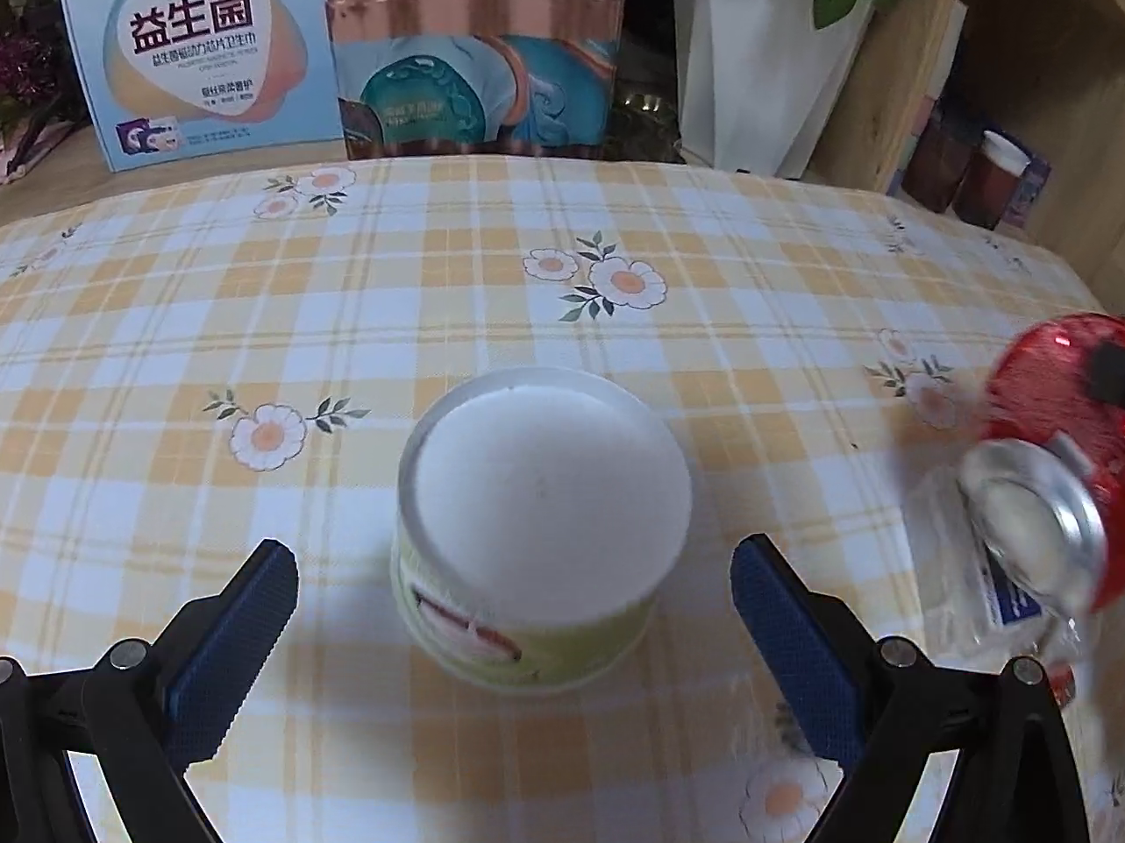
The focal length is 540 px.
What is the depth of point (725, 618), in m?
0.152
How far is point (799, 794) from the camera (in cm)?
11.2
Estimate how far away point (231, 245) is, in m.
0.266
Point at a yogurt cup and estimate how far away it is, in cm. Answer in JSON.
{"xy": [540, 485], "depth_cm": 12.8}
